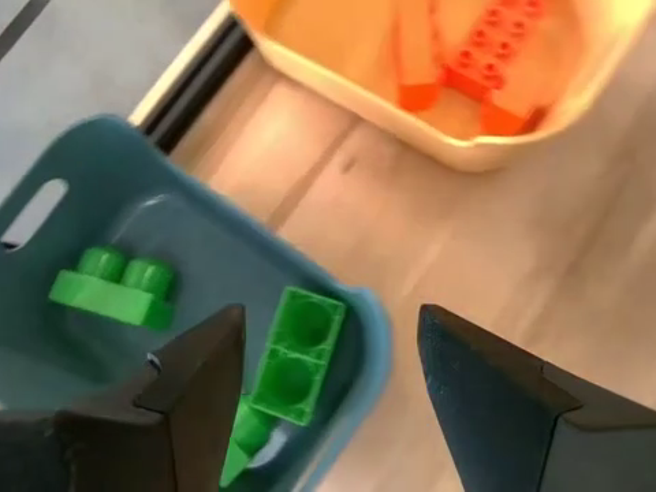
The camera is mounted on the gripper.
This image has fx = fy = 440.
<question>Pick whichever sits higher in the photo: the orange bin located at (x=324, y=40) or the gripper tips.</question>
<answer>the orange bin located at (x=324, y=40)</answer>
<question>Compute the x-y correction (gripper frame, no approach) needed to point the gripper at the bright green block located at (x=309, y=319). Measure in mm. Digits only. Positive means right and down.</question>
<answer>(-5, 62)</answer>
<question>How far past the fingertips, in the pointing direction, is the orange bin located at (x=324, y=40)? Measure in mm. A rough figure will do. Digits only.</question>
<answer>233</answer>
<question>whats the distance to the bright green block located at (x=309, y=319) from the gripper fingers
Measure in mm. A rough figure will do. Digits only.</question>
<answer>132</answer>
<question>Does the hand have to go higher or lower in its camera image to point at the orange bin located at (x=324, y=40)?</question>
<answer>up</answer>
